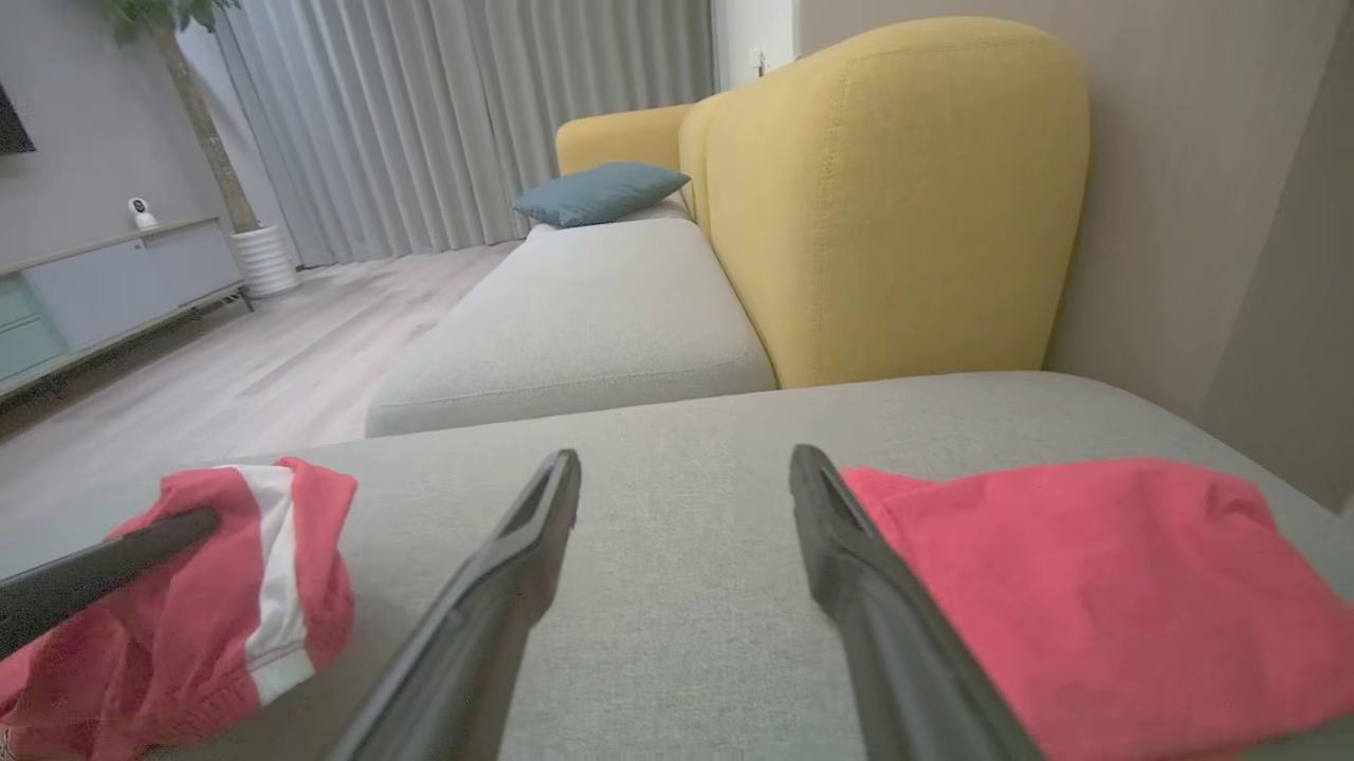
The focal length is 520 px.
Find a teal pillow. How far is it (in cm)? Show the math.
Position in the image: (599, 193)
Opposite edges: (528, 216), (676, 172)
Span in pixels = sqrt((676 - 528)^2 + (216 - 172)^2) = 154 px
Actual span: about 52.0 cm
Distance = focal length * actual span / span in pixels = 520 * 52.0 / 154 = 175.6 cm
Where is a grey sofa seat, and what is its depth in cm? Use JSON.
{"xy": [683, 664], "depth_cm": 25.0}
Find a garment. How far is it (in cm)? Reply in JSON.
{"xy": [1154, 625], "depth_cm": 20.6}
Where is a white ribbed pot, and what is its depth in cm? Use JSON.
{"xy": [270, 273], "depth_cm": 290.9}
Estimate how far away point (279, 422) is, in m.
1.46
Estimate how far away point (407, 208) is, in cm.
352.8
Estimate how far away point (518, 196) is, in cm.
350.4
